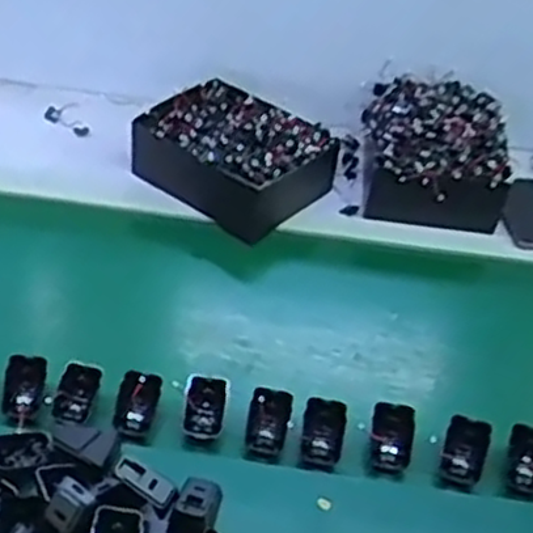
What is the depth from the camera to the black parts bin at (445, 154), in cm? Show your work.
Opposite edges: (443, 78), (443, 229)
Real size across the view ≈ 21.2 cm
Size in the image = 229 - 78 = 151 px
Focal length ≈ 890 px
Depth = focal length · real size / size in the image = 890 · 21.2 / 151 = 125.0 cm
